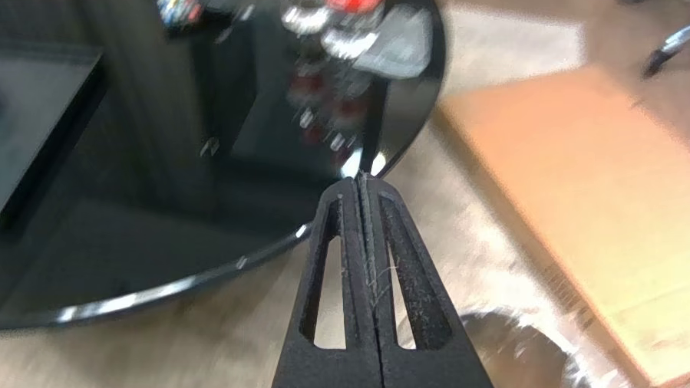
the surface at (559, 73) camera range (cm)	129.3
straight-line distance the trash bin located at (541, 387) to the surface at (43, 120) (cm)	58.9
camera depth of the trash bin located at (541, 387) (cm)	55.0
